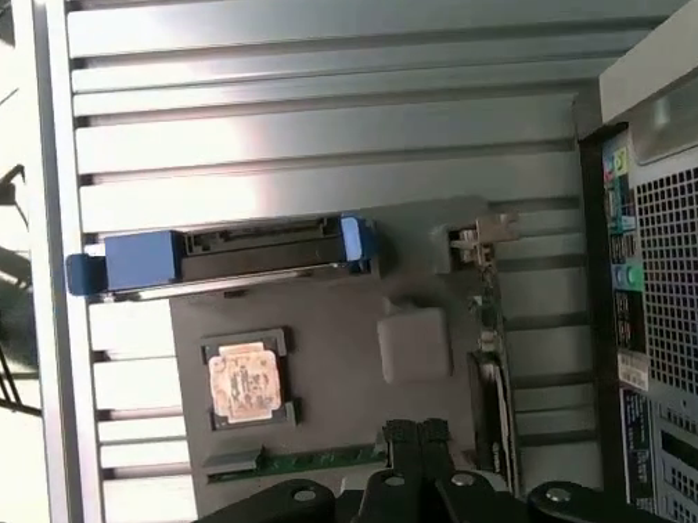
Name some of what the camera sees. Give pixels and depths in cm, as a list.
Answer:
- green ram (303, 460): 35.1 cm

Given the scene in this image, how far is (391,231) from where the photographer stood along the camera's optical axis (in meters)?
0.359

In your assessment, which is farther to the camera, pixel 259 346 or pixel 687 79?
pixel 259 346

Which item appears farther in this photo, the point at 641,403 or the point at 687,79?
the point at 641,403

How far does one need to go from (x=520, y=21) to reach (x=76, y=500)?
0.440m

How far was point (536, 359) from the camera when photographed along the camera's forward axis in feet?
1.183

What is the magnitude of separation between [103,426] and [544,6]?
1.350 feet

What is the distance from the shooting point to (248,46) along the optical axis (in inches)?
14.62

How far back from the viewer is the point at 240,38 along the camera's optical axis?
0.372 metres

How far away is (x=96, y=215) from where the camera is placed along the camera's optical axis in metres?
0.376

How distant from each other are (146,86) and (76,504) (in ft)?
0.938

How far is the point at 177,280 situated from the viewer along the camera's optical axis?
8.44 inches

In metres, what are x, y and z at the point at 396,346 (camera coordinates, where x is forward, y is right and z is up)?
(0.223, 0.020, -0.035)

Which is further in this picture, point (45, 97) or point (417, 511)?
point (45, 97)

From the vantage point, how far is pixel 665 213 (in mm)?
276

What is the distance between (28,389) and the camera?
1.226 metres

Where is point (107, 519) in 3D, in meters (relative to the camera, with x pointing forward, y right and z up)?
(0.374, -0.162, -0.174)

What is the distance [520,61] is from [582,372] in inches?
8.46
